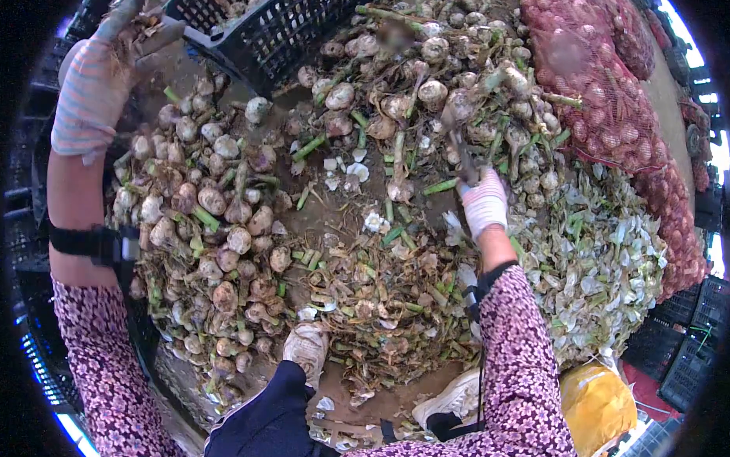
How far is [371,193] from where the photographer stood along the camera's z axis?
0.48 metres

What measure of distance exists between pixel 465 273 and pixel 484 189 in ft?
0.59

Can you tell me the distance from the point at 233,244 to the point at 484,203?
43.2 cm

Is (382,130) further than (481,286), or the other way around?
(382,130)

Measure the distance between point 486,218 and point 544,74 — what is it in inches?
15.49

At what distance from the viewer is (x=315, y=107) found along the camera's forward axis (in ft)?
1.42

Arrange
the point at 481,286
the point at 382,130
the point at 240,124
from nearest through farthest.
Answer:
the point at 481,286 < the point at 382,130 < the point at 240,124

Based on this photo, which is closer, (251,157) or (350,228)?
(251,157)

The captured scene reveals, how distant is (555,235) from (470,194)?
30.0 centimetres

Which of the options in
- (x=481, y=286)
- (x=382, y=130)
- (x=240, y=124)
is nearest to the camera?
(x=481, y=286)

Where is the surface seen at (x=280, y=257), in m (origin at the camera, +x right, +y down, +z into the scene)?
(-0.156, 0.054, 0.427)

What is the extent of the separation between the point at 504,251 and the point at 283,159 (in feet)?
1.42

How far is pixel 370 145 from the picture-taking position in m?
0.46

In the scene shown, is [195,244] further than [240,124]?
No

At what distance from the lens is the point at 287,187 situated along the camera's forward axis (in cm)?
45.1

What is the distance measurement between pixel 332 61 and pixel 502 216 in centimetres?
45.8

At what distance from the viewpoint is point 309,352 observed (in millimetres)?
451

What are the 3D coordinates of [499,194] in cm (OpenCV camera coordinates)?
(22.8, -5.7, 36.4)

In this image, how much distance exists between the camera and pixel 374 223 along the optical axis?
0.47 meters

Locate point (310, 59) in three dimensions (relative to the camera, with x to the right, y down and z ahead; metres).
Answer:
(-0.120, -0.359, 0.417)

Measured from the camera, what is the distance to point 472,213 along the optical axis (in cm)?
37.1

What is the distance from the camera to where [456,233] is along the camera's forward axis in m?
0.48

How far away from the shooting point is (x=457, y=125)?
1.171 ft
